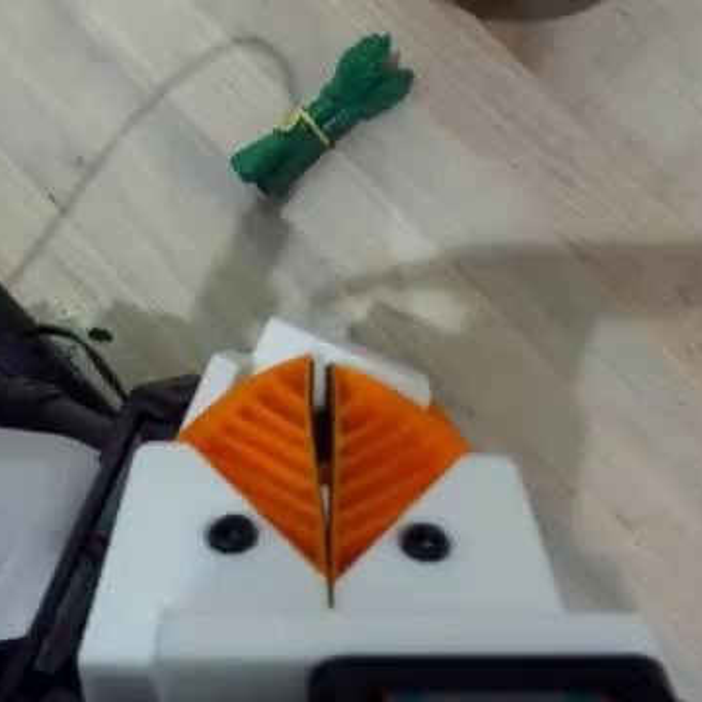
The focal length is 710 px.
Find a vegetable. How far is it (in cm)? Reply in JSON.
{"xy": [318, 117], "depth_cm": 35.4}
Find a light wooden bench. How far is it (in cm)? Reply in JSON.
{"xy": [695, 490], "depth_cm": 35.2}
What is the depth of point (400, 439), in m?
0.14
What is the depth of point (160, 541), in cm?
11.8
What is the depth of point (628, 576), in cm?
36.3
